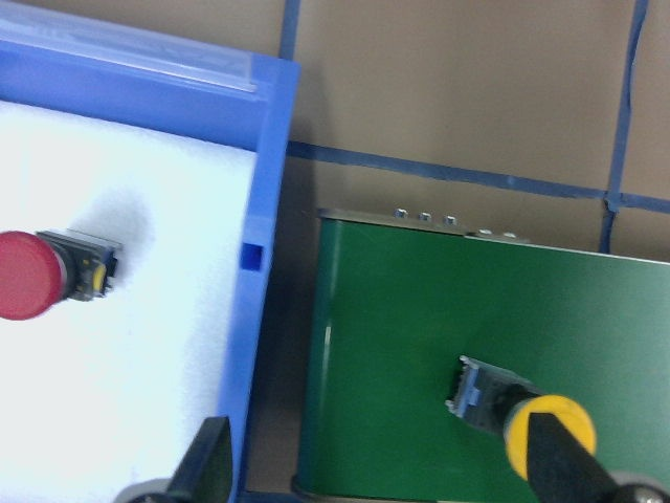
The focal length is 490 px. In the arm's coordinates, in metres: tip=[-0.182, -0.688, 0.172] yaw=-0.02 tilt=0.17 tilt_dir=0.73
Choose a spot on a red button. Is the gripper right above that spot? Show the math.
Red button: at (31, 272)
Spot straight below the gripper: (338, 360)
Gap right in the image: about -0.135 m
Gap up in the image: about 0.051 m
Image right, in the arm's axes = (cos(yaw), sin(yaw)) = (cos(-0.02), sin(-0.02)) = (1.000, -0.020)
Image up, in the arm's axes = (-sin(yaw), cos(yaw)) = (0.020, 1.000)
Move = gap right * image right + gap up * image up = -0.135 * (1.000, -0.020) + 0.051 * (0.020, 1.000) = (-0.134, 0.054) m
Goal = tip + move = (-0.182, -0.688) + (-0.134, 0.054) = (-0.316, -0.634) m
Distance to move = sqrt((-0.134)^2 + 0.054^2) = 0.144 m
Lined up (within 0.02 m)? 0.144 >= 0.02, so no
